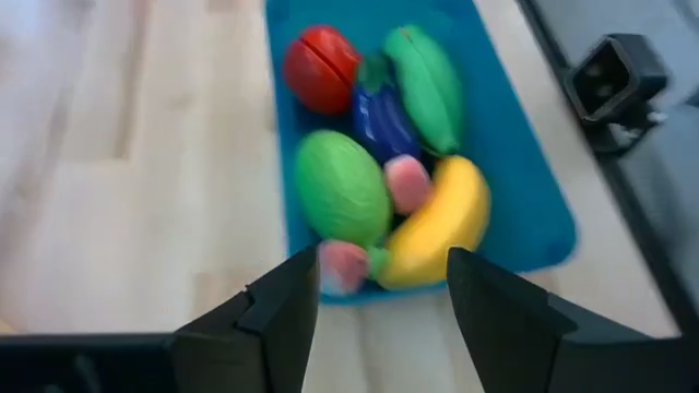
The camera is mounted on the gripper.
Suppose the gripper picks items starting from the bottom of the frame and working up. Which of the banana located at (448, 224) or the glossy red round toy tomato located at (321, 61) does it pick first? the banana
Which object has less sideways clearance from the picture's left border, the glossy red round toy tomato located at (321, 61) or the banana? the glossy red round toy tomato
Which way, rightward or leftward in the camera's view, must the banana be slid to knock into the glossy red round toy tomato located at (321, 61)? leftward
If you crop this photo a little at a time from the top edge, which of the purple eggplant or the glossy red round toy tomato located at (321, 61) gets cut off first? the glossy red round toy tomato
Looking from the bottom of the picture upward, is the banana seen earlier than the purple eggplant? yes
